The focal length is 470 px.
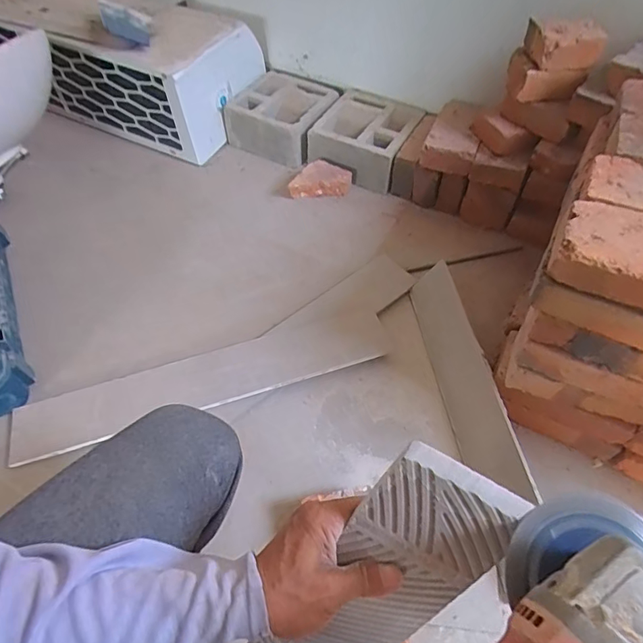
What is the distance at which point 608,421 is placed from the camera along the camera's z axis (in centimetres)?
62.5

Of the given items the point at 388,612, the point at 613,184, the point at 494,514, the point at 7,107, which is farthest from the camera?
the point at 7,107

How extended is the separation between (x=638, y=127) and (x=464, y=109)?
1.484 feet

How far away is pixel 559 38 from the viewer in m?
0.747

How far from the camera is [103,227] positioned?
3.626 feet

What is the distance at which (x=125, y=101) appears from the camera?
991mm

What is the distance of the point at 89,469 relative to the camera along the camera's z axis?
0.409 m

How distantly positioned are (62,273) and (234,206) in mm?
378

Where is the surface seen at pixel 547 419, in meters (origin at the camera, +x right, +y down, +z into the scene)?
(0.330, 0.144, 0.683)

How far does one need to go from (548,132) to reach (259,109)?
0.611 metres

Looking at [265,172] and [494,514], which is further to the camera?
[265,172]

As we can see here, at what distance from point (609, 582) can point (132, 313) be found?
2.951 feet

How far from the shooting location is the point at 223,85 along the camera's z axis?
41.37 inches

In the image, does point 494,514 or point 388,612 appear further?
point 388,612

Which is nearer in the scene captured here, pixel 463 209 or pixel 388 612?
pixel 388 612

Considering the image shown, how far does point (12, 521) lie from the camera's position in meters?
0.376

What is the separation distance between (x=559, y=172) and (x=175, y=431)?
78.5 cm

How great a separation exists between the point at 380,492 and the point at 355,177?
0.841 meters

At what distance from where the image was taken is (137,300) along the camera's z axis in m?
0.969

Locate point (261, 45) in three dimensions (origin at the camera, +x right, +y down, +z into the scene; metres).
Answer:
(-0.149, -0.681, 1.153)

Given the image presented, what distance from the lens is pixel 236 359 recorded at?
2.498 feet

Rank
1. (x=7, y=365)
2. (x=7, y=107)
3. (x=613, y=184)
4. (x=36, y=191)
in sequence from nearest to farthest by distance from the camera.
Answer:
(x=613, y=184)
(x=7, y=365)
(x=7, y=107)
(x=36, y=191)

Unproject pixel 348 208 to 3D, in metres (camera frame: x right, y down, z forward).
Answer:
(0.060, -0.249, 1.030)
